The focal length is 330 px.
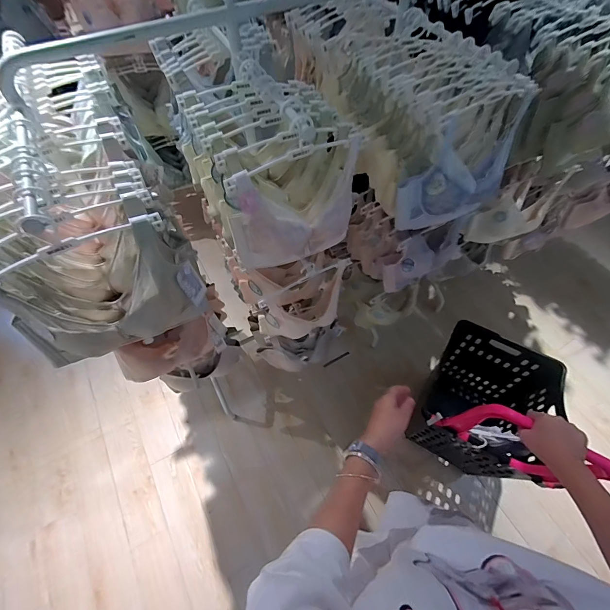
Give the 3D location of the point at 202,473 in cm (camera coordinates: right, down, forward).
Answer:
(-43.0, 71.0, 136.8)

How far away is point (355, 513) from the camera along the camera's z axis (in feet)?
1.493

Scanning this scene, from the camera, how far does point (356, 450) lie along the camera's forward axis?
508 millimetres

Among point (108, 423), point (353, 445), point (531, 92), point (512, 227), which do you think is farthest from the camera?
point (108, 423)

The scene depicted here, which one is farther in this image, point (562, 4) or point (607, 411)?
point (607, 411)

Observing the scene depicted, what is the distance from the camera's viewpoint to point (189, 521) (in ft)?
4.193

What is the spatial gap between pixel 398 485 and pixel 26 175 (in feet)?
4.899

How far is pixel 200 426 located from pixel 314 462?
20.80 inches

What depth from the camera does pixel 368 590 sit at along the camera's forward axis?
1.018 ft

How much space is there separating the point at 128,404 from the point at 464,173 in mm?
1578

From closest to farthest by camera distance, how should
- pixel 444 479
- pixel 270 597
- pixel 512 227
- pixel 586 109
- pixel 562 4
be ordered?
pixel 270 597 < pixel 586 109 < pixel 562 4 < pixel 512 227 < pixel 444 479

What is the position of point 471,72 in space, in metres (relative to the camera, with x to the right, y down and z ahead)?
(0.336, -0.469, 0.656)

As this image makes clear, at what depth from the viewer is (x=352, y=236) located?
3.541 feet

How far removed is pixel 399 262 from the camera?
920mm

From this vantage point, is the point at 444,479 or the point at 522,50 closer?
the point at 522,50

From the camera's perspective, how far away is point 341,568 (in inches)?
15.19

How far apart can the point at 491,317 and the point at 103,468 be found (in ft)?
6.342

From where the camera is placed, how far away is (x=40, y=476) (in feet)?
4.526

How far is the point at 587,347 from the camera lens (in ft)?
5.211

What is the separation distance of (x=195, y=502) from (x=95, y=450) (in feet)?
1.669

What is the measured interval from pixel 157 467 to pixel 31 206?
1290mm

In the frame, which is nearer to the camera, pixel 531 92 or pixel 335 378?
pixel 531 92

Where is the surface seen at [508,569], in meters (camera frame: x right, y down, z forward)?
(0.226, 0.294, 0.361)
